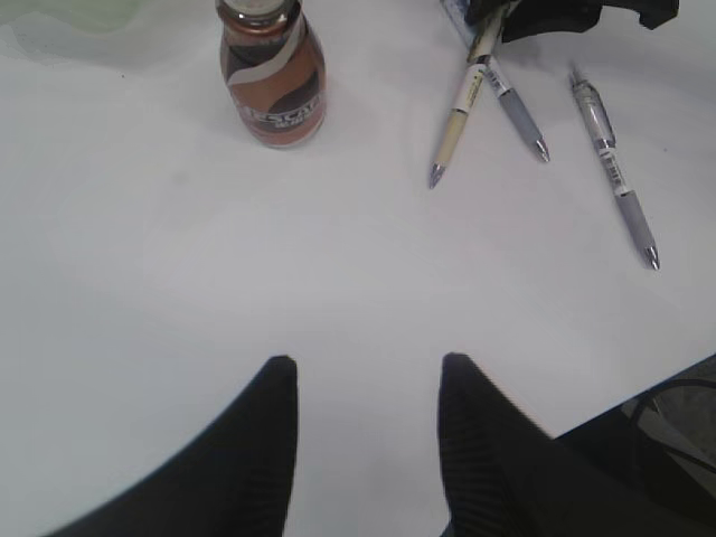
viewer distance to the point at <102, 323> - 36 cm.
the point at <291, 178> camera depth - 38 cm.
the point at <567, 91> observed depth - 39 cm.
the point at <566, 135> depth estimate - 39 cm.
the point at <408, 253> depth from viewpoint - 37 cm.
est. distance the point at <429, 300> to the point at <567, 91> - 18 cm.
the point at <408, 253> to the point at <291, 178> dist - 10 cm.
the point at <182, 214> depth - 37 cm.
